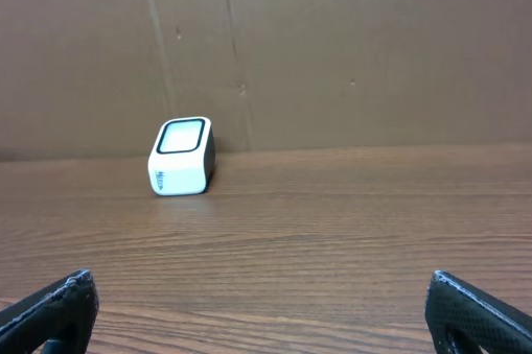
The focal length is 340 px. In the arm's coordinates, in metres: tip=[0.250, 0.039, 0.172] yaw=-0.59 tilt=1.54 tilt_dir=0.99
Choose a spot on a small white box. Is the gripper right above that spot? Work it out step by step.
Small white box: pixel (181, 162)
Going straight down, the gripper lands: below the image
Gap right in the image ~ -0.142 m
Gap up in the image ~ 0.391 m
Image right, in the arm's axes = (cos(yaw), sin(yaw)) = (cos(-0.59), sin(-0.59)) = (0.831, -0.556)
Image up, in the arm's axes = (-sin(yaw), cos(yaw)) = (0.556, 0.831)
Move = gap right * image right + gap up * image up = -0.142 * (0.831, -0.556) + 0.391 * (0.556, 0.831) = (0.099, 0.404) m
Goal = tip + move = (0.250, 0.039) + (0.099, 0.404) = (0.349, 0.443) m
Length of the move = sqrt(0.099**2 + 0.404**2) = 0.416 m
Lined up (within 0.02 m)? 0.416 >= 0.02, so no
